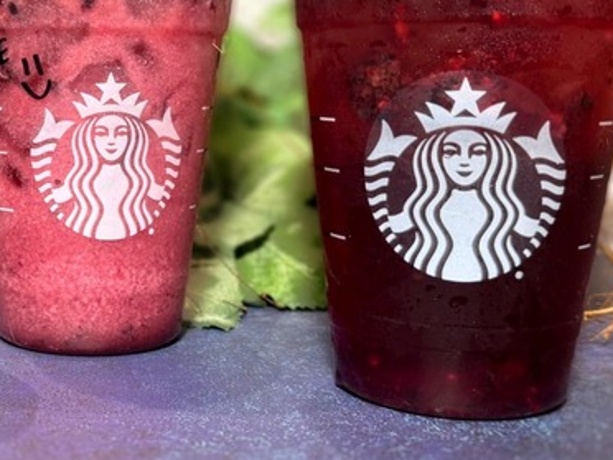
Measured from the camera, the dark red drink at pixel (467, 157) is 446 millimetres away.
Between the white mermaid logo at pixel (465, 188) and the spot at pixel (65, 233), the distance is 122 millimetres.
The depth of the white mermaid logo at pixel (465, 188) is 447 millimetres.
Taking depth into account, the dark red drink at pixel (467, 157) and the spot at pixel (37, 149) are 127 millimetres apart.
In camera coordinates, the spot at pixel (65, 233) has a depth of 516 millimetres.
